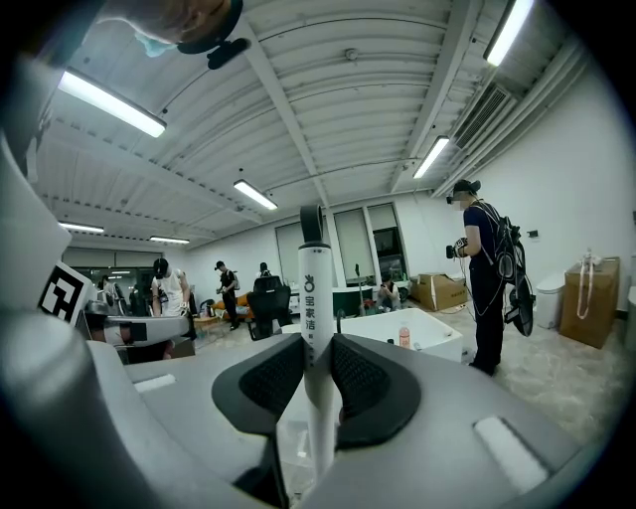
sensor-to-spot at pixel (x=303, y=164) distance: 2.2m
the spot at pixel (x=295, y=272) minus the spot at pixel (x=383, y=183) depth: 0.9m
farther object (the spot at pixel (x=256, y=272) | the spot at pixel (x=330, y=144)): the spot at pixel (x=256, y=272)
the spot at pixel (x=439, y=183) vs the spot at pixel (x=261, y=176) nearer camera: the spot at pixel (x=261, y=176)
